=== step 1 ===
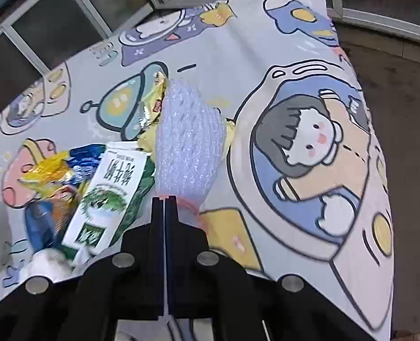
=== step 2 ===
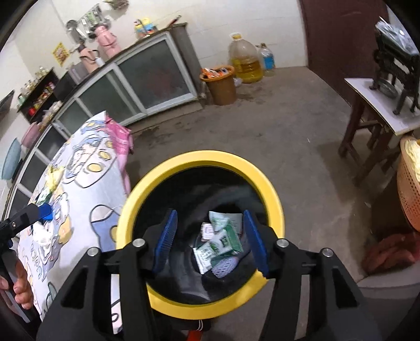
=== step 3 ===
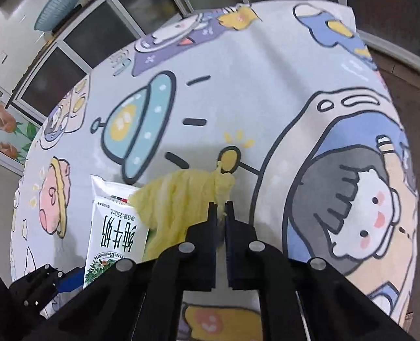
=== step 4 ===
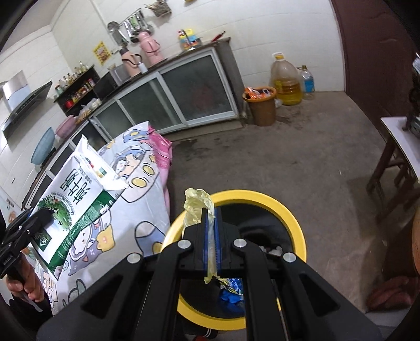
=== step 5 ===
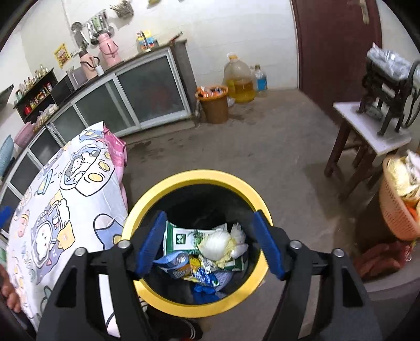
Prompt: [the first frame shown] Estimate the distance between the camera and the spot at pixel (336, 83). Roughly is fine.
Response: 31 centimetres

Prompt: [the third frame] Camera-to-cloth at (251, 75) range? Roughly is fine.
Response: 20 centimetres

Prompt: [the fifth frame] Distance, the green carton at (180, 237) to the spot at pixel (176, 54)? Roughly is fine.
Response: 110 centimetres

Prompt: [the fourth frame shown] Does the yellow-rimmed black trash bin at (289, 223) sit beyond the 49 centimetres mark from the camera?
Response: no

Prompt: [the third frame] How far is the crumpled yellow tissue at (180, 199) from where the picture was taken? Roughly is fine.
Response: 15 centimetres

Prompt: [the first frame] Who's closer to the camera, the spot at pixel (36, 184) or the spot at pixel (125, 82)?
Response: the spot at pixel (36, 184)

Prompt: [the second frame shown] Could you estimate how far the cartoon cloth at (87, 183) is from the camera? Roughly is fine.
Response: 31 centimetres

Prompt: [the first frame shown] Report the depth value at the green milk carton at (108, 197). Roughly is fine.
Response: 29 centimetres

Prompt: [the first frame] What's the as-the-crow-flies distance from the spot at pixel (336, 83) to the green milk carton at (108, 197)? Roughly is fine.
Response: 31 centimetres

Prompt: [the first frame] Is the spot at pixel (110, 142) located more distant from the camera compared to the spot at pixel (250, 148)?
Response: yes

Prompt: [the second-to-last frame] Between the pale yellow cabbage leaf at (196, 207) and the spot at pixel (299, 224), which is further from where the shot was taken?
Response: the spot at pixel (299, 224)

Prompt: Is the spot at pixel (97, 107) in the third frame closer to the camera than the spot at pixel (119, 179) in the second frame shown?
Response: yes

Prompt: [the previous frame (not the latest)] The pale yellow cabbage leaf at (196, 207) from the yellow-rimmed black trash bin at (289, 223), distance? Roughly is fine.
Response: 20 centimetres

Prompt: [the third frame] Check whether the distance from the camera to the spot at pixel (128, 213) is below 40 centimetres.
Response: yes

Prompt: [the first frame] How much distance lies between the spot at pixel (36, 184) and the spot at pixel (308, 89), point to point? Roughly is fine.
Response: 38 centimetres

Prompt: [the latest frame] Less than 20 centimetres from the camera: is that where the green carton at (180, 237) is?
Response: no

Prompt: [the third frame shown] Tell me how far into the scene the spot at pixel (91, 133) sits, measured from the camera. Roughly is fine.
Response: 29 centimetres

